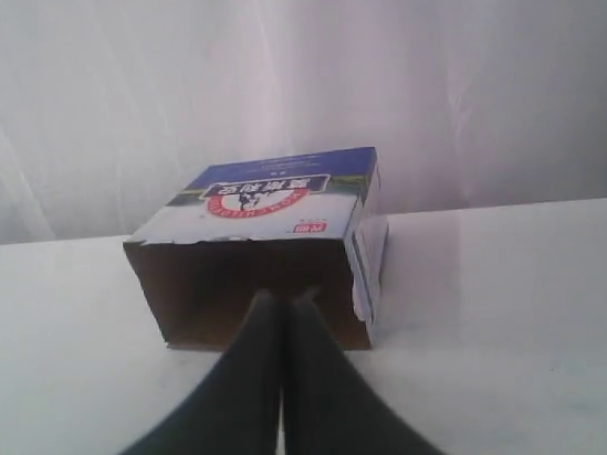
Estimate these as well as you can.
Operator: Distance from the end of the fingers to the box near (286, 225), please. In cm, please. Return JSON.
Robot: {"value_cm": 41.3}
